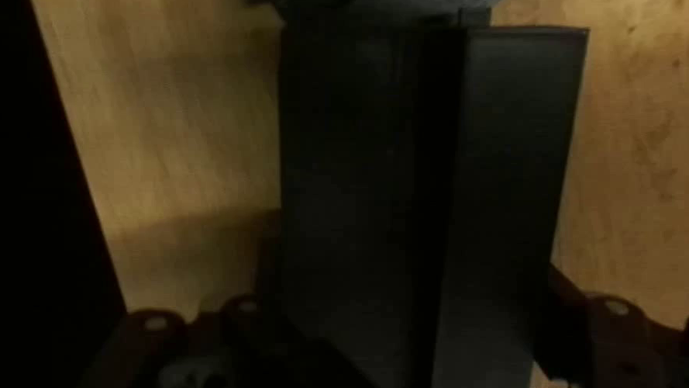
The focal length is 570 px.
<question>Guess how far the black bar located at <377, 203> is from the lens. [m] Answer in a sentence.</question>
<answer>The camera is separated from the black bar located at <377, 203> by 0.141 meters.</answer>
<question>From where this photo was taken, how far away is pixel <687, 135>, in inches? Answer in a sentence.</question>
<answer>Relative to the camera, pixel <687, 135> sits at a depth of 7.6 inches.</answer>
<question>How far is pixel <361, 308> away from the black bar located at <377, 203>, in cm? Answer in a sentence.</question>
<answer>The black bar located at <377, 203> lies at a distance from pixel <361, 308> of about 2.9 centimeters.</answer>
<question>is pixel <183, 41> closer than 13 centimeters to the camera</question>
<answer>no</answer>
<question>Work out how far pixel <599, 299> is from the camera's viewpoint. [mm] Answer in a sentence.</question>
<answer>Measured from the camera, pixel <599, 299> is 131 millimeters away.</answer>
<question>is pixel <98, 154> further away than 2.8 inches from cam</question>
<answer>yes</answer>
